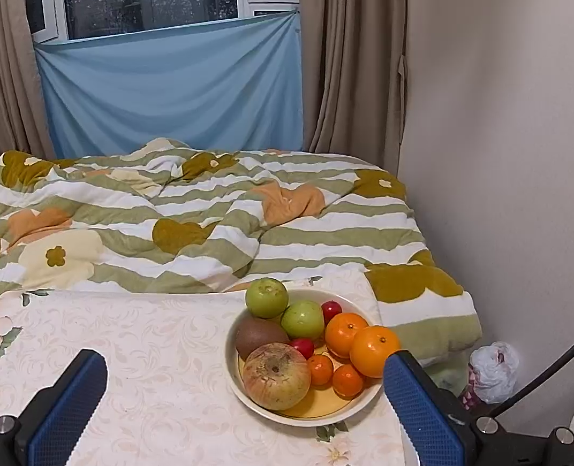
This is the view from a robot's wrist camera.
What's the camera depth reading for the surface at 257,404 (centimeters)?

30.7

How far off is the surface at 172,179 from whoever took this picture (centimeters)?

116.1

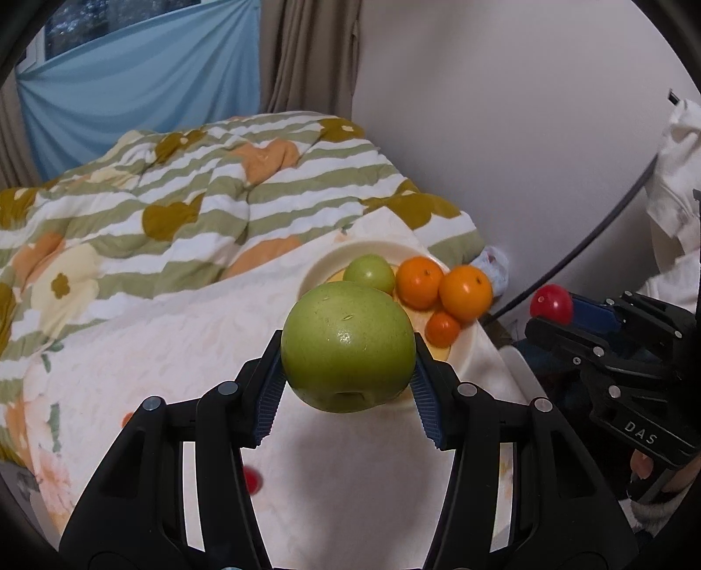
What's the camera depth reading for the surface at 454,61 (centimeters)?

60.7

How far off is the surface at 270,482 from whoever took this picture (centimeters)?

17.8

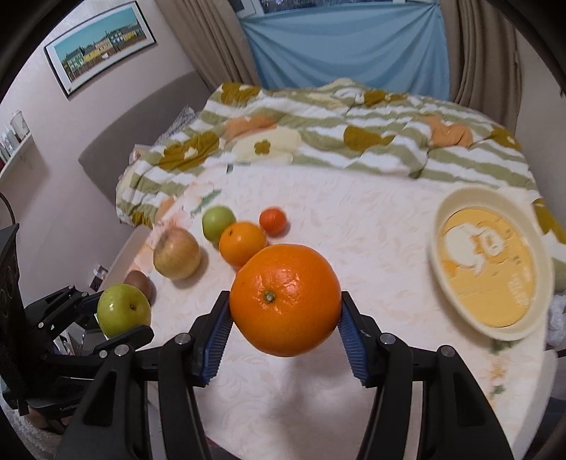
What's the camera depth reading for the surface at 308,62 (centimeters)?

108.7

How far off is the surface at 152,133 from whoever took this picture (centimeters)?

108.3

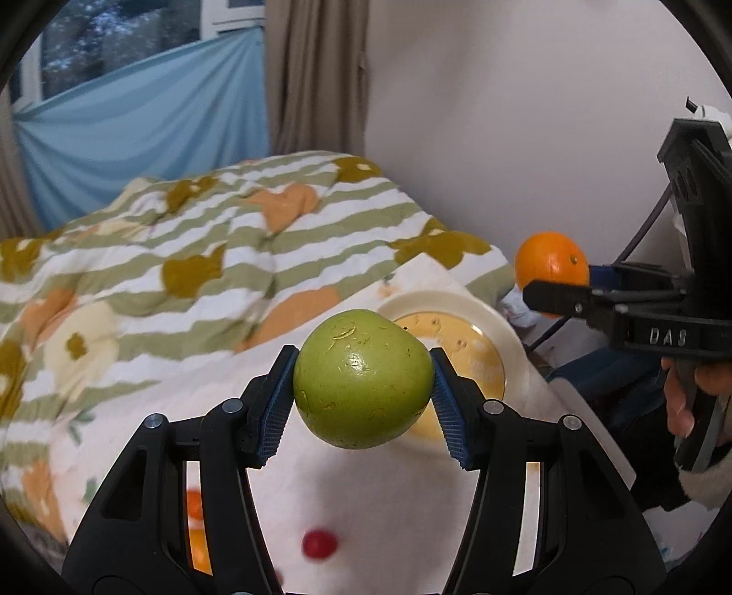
What's the camera depth reading for the surface at 333,467 (centimeters)?

22.0

How far off is the surface at 334,77 from whoever took this picture (centimeters)?

104.5

